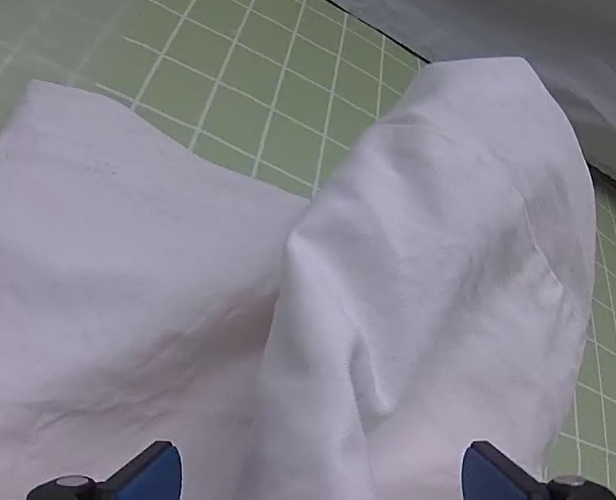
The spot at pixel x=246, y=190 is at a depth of 26.1 centimeters.
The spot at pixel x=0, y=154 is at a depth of 21.5 centimeters.
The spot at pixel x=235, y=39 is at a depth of 38.3 centimeters.
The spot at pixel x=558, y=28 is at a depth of 47.5 centimeters.
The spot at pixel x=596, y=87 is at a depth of 50.1 centimeters.
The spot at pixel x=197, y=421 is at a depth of 21.4 centimeters.
